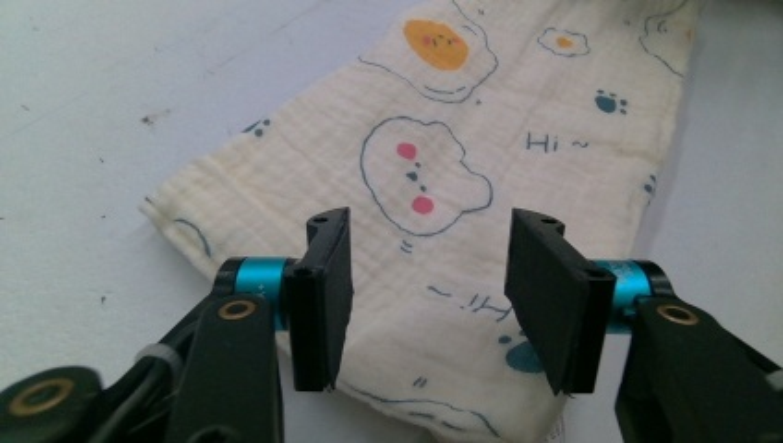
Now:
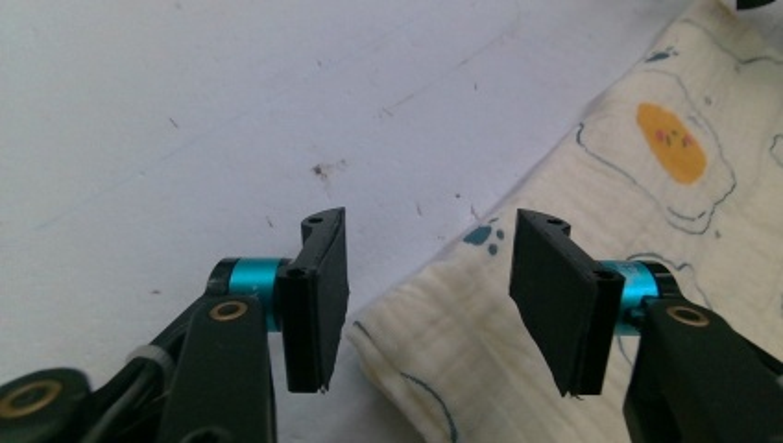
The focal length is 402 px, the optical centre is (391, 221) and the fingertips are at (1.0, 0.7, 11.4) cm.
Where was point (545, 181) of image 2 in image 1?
[317, 85]
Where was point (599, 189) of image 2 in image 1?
[361, 81]
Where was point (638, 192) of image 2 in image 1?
[390, 77]
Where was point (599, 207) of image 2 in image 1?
[357, 93]
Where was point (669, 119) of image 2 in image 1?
[438, 28]
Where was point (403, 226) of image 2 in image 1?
[214, 144]
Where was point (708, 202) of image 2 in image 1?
[471, 80]
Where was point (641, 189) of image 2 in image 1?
[394, 74]
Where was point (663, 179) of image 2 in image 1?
[422, 67]
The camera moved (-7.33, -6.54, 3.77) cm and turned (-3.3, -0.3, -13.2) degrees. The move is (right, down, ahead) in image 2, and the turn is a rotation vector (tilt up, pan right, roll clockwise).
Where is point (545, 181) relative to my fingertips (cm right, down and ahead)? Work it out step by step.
In image 1: (317, 85)
Lens distortion: small
Corrected for the turn = (317, 85) rotated by (3.3, 0.3, 13.2) degrees = (354, 45)
Shift in x = 354 - 545 = -191 px
Pixels from centre = 354 - 391 = -37 px
Depth = (focal length × move right - pixels from centre × move ahead) / shift = (402 × (-7.33) - (-37) × 3.77) / (-191) = (-2946.66 - (-139.49)) / (-191) = -2807.17 / (-191) = 14.7 cm
Right of the camera = (x - centre x) × depth / focal length = (545 - 391) × 14.7 / 402 = 5.6 cm
Down from the camera = (y - centre y) × depth / focal length = (181 - 221) × 14.7 / 402 = -1.5 cm
Offset = (right, down, depth) - fingertips = (5.6, -1.5, 14.7) - (1.0, 0.7, 11.4) = (4.6, -2.2, 3.3) cm
Between the fingers? no
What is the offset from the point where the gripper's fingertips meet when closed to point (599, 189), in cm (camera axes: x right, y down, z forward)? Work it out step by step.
In image 1: (361, 81)
Lens distortion: small
Corrected for the turn = (361, 81) rotated by (3.3, 0.3, 13.2) degrees = (399, 52)
Shift in x = 399 - 599 = -200 px
Pixels from centre = 399 - 391 = 8 px
Depth = (focal length × move right - pixels from centre × move ahead) / shift = (402 × (-7.33) - 8 × 3.77) / (-200) = (-2946.66 - 30.16) / (-200) = -2976.82 / (-200) = 14.9 cm
Right of the camera = (x - centre x) × depth / focal length = (599 - 391) × 14.9 / 402 = 7.7 cm
Down from the camera = (y - centre y) × depth / focal length = (189 - 221) × 14.9 / 402 = -1.2 cm
Offset = (right, down, depth) - fingertips = (7.7, -1.2, 14.9) - (1.0, 0.7, 11.4) = (6.7, -1.9, 3.5) cm
Between the fingers? no
